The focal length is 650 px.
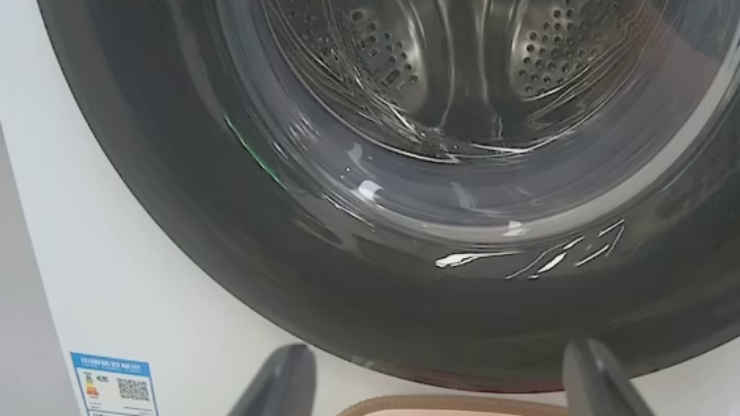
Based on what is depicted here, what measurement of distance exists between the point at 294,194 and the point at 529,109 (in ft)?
0.569

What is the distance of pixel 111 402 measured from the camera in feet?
1.955

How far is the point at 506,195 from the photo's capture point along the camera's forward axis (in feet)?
1.514

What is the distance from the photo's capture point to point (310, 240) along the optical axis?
45.2cm

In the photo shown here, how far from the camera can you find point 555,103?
0.445 meters

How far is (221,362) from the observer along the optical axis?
556 millimetres

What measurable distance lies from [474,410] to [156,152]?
324mm

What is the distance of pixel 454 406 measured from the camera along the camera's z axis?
535 mm

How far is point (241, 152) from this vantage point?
43.9 cm

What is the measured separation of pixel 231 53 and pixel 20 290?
568mm

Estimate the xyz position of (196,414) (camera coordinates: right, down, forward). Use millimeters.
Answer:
(-156, 188, 592)

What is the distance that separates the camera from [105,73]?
393mm

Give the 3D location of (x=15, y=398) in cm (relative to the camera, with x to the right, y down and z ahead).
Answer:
(-36.5, 19.9, 69.0)

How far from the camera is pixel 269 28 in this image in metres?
0.431

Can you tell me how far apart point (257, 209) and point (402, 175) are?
0.346 ft

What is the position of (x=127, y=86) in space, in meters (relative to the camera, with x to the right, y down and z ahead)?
(-0.140, -0.069, 0.399)
